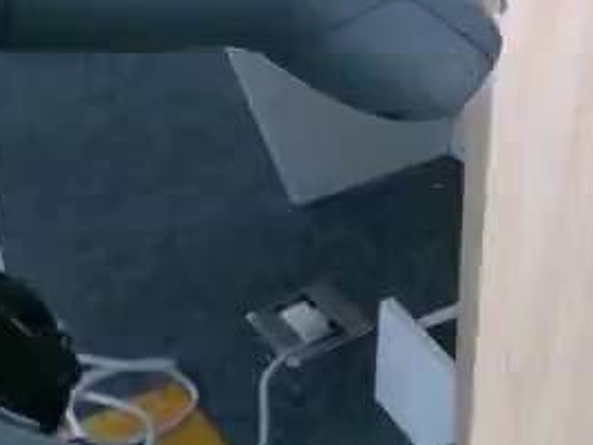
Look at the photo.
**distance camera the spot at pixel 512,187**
approximately 371 millimetres

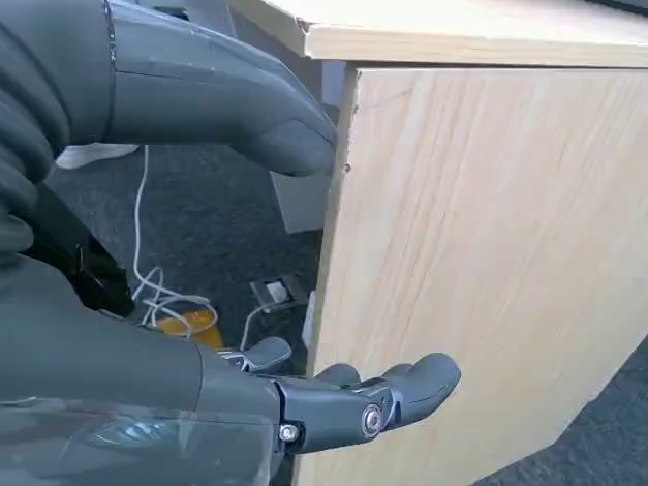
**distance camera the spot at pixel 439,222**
approximately 309 millimetres

